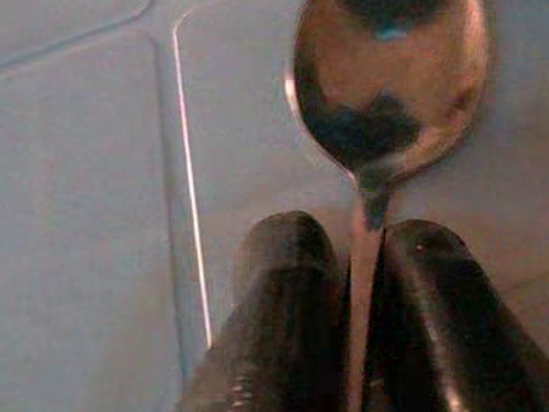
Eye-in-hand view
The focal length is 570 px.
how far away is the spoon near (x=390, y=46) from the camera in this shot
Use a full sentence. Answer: As far as I can tell, the spoon near (x=390, y=46) is 11.9 cm from the camera.
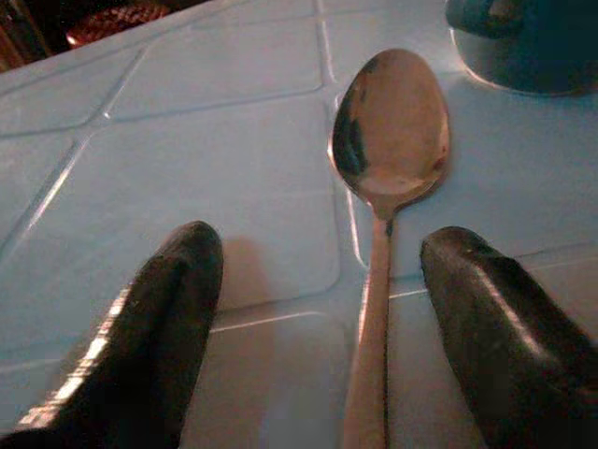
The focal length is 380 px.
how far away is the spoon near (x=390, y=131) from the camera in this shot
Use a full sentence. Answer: As far as I can tell, the spoon near (x=390, y=131) is 13.0 cm from the camera.
